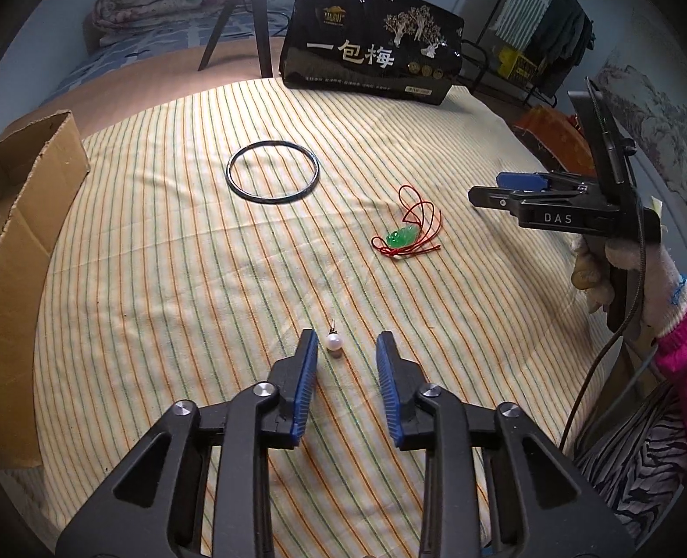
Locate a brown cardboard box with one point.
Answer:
[24, 238]

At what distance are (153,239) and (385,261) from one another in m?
0.149

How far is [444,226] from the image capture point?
0.650ft

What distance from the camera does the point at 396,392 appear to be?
0.078 m

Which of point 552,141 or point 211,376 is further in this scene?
point 552,141

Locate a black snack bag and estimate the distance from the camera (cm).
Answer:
[369,46], 23.0 cm

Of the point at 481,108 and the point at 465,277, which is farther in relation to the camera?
the point at 481,108

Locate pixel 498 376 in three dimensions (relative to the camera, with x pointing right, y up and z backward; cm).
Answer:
(10.4, -6.7, -15.2)

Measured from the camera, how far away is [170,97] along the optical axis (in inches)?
8.43

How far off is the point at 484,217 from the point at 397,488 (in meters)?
0.225

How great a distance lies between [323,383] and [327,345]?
0.065ft

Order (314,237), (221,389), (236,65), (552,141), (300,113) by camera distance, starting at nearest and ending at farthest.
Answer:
(221,389)
(314,237)
(300,113)
(236,65)
(552,141)

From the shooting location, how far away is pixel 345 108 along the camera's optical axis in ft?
0.816

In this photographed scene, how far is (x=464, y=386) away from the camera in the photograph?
0.143 metres

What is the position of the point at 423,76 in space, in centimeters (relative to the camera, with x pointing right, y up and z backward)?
(10.6, 26.6, -27.1)

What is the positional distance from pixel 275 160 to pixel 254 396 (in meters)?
0.172

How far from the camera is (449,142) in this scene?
269mm

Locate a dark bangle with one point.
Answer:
(273, 172)

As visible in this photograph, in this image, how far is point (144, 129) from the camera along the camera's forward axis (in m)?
0.178

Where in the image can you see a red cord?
[394,252]

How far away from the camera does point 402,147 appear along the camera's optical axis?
23.6cm
